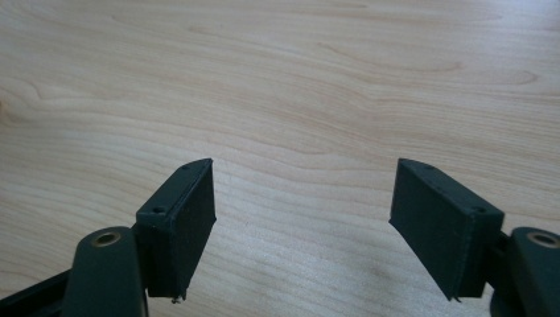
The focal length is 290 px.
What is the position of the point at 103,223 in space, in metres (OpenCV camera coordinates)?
(-0.097, 0.036, 0.157)

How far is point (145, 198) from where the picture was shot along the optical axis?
0.162m

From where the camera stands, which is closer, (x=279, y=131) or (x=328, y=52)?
(x=279, y=131)

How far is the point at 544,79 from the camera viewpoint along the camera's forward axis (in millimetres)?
177

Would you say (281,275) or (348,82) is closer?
(281,275)

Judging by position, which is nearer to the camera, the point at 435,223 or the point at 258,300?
the point at 435,223

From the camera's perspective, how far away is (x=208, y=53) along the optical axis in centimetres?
22.9

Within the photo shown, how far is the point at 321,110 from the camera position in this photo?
0.183 metres

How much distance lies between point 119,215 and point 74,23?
0.236 m

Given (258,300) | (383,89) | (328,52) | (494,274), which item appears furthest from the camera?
(328,52)

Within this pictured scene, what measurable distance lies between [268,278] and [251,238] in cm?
2.1

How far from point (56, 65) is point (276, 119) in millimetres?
208

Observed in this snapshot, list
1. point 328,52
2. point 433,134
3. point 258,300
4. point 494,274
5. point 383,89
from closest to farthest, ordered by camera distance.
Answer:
point 494,274, point 258,300, point 433,134, point 383,89, point 328,52

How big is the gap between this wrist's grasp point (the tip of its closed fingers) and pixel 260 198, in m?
0.048

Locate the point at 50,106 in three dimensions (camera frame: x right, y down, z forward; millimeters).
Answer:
(-173, -39, 216)

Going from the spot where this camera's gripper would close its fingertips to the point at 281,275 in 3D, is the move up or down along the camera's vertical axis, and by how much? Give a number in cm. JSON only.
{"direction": "down", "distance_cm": 4.8}

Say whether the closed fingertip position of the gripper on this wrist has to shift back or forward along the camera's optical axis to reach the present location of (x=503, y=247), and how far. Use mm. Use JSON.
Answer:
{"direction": "back", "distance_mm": 45}

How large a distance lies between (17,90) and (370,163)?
10.96 inches

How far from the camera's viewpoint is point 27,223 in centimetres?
16.2

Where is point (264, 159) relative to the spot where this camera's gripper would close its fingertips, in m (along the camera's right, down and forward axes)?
(-0.017, -0.006, 0.055)

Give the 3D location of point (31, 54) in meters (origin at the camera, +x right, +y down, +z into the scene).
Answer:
(-0.225, -0.094, 0.258)

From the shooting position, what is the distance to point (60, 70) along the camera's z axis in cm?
24.0

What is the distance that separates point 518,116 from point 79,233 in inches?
10.06

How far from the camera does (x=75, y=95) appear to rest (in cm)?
21.9

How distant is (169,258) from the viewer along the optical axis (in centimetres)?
6.9

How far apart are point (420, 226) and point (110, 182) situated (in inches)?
6.58

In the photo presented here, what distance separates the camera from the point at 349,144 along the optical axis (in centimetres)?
16.7
